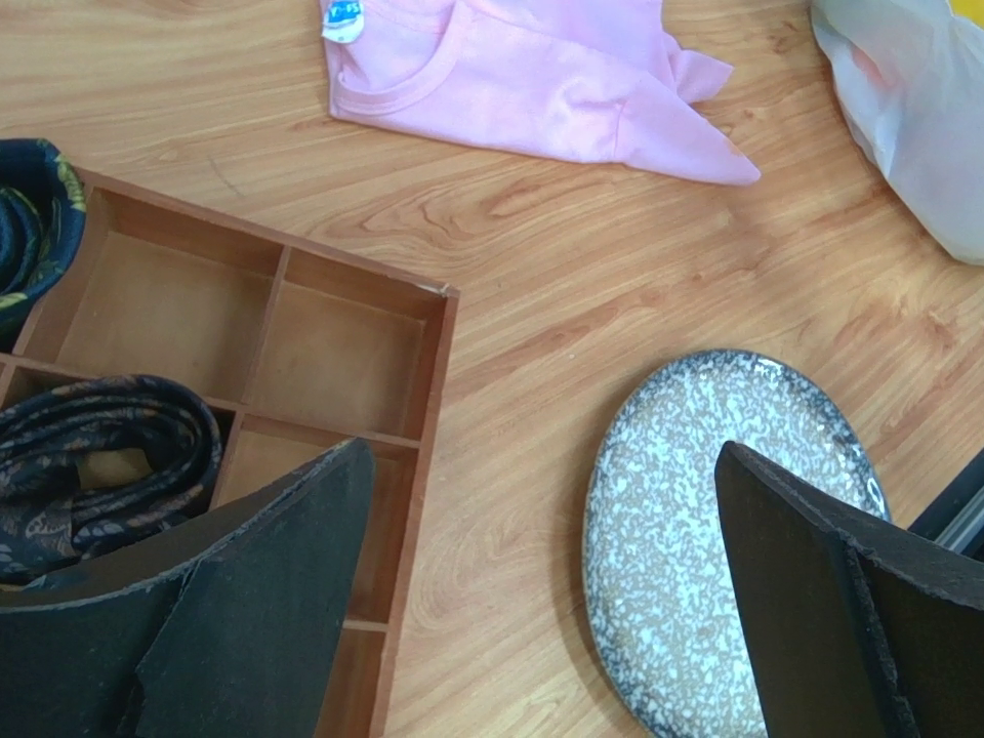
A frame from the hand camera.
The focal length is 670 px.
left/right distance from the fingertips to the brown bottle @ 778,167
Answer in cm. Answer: no brown bottle in this image
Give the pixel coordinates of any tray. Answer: 433,403
